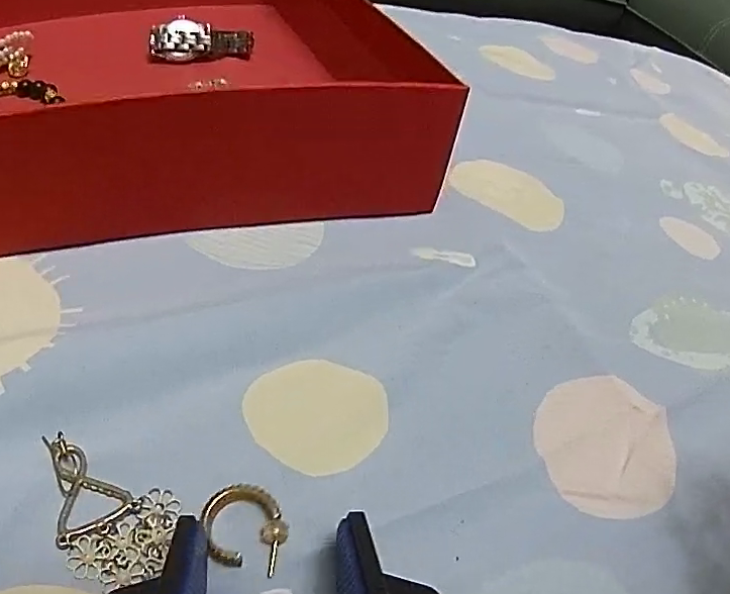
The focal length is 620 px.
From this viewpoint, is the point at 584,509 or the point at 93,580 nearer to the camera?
the point at 93,580

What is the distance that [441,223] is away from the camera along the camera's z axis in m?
0.215

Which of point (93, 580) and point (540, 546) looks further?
point (540, 546)

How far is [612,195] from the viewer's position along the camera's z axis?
26.0 cm

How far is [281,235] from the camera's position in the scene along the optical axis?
19.6cm

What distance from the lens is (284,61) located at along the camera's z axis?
303mm

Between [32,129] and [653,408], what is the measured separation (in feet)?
0.627

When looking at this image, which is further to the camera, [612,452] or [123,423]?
[612,452]

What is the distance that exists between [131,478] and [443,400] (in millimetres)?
79

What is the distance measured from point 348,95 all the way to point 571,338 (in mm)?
97

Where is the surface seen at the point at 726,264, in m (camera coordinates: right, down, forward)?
(0.160, -0.019, 0.244)

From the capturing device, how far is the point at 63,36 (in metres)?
0.304

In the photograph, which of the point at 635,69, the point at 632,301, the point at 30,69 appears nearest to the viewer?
the point at 632,301

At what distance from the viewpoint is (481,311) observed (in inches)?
7.33

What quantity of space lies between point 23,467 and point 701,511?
0.568ft

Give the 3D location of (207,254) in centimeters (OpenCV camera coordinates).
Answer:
(-4.7, -1.3, 18.3)

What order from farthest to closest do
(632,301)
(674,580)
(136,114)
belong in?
(632,301), (136,114), (674,580)

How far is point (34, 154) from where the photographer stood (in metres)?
0.151

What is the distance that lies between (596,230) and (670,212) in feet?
0.198

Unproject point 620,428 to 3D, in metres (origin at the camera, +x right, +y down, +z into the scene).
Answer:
(0.072, 0.034, 0.162)

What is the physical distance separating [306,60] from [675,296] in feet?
0.681

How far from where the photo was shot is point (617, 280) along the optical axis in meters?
0.213

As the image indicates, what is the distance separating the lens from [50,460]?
0.407 feet
